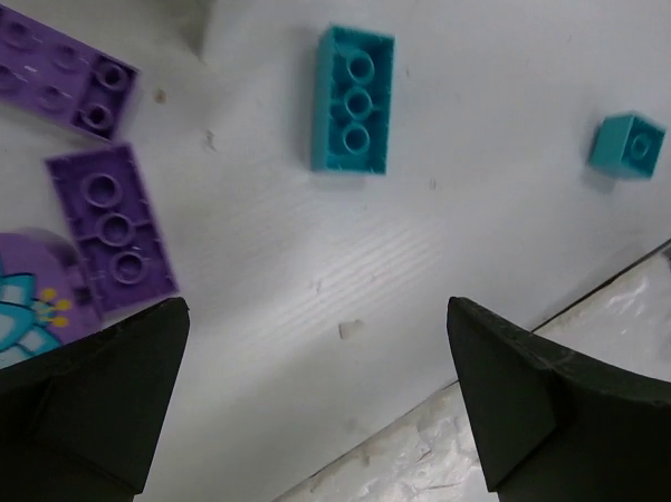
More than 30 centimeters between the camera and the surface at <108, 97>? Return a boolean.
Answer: false
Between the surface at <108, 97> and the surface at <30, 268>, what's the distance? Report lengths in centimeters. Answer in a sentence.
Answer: From the surface at <108, 97> to the surface at <30, 268> it is 7.1 centimeters.
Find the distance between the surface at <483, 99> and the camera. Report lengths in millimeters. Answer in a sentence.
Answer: The surface at <483, 99> lies at roughly 248 millimeters from the camera.
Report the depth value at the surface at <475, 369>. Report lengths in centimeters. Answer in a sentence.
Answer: From where the picture was taken, the surface at <475, 369> is about 12.2 centimeters away.
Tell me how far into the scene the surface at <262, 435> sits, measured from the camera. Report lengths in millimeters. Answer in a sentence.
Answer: The distance between the lens and the surface at <262, 435> is 225 millimeters.
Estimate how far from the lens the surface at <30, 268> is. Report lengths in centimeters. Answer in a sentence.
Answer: Looking through the camera, the surface at <30, 268> is about 15.5 centimeters away.
